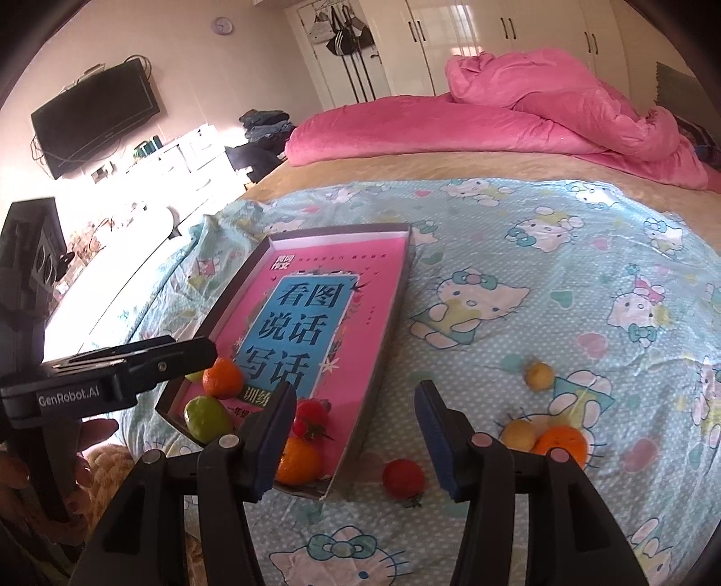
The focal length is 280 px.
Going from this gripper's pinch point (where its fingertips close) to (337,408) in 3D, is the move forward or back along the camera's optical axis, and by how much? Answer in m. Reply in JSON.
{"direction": "forward", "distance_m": 0.092}

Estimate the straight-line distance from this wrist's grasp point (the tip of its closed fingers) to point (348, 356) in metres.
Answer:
0.123

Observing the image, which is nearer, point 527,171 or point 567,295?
point 567,295

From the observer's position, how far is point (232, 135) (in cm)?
166.4

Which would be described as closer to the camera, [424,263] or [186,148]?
[424,263]

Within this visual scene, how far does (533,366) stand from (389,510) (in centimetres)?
16.2

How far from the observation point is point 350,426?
20.8 cm

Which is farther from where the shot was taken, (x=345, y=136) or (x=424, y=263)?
(x=345, y=136)

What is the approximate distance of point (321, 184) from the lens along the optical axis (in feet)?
1.903

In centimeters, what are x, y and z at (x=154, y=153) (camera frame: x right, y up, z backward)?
(-100.8, 80.4, -92.0)

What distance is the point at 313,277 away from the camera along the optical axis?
345mm

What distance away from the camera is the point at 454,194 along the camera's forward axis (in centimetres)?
41.3

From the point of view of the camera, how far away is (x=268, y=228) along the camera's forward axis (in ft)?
1.611

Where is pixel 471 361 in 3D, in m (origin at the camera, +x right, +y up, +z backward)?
(0.097, -0.039, -0.220)

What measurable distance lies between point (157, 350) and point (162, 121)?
1.951m

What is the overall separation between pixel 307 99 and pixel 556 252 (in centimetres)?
325.9

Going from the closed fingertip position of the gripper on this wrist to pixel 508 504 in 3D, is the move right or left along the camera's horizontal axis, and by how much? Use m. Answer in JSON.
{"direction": "right", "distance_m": 0.036}

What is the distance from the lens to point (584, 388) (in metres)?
0.169

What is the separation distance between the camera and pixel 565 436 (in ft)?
0.451

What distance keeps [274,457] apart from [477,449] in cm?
6.7

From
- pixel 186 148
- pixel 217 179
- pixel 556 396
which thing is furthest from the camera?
pixel 217 179

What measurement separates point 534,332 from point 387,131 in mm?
654

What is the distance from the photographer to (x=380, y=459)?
0.624ft

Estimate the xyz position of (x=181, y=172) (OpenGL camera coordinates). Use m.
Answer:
(-0.921, 0.748, -1.089)

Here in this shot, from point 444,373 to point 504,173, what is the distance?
1.386ft

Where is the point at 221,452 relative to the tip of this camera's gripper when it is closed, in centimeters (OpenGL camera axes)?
(-4.2, -0.5, 6.0)

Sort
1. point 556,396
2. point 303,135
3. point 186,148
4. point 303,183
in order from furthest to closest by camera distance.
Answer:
point 186,148, point 303,135, point 303,183, point 556,396
